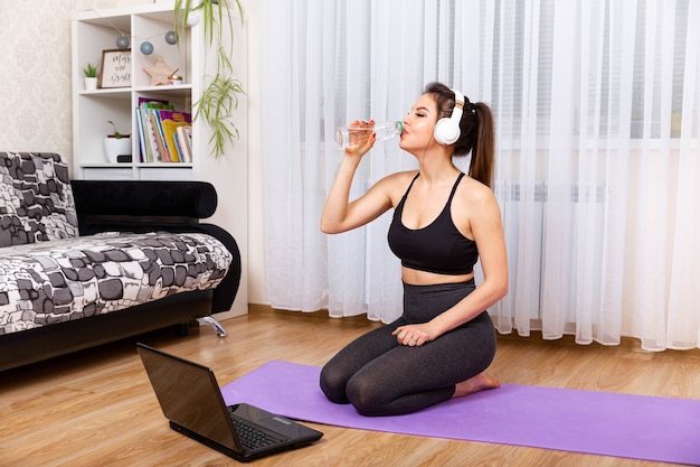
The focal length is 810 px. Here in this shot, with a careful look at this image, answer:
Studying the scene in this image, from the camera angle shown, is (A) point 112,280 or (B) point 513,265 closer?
(A) point 112,280

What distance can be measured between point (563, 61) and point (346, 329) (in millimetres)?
1420

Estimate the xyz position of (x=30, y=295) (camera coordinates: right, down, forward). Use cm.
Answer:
(-94, 18, 240)

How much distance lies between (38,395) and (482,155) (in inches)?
59.3

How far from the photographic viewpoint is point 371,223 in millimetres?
3439

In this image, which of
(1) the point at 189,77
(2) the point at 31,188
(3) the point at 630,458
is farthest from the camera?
(1) the point at 189,77

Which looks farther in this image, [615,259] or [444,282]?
[615,259]

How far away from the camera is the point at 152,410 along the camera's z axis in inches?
89.4

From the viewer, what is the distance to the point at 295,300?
3664mm

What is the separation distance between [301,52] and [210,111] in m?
0.48

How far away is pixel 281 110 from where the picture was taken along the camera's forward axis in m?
3.62

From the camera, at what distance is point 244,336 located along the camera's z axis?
11.0ft

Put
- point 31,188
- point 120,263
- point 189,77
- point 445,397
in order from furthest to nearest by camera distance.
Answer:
point 189,77, point 31,188, point 120,263, point 445,397

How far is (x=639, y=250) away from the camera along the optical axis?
119 inches

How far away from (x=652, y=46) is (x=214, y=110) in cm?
182

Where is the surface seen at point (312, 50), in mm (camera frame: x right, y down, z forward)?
(-162, -788, 3518)

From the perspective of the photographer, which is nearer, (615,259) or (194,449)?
(194,449)

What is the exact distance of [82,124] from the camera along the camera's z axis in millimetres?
3791

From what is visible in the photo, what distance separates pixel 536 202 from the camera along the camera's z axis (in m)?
3.14

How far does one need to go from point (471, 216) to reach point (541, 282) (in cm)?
96

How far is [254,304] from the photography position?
12.8ft

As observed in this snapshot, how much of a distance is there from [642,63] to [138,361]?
211 cm

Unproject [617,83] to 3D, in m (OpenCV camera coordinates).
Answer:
(0.98, -0.55, 2.99)
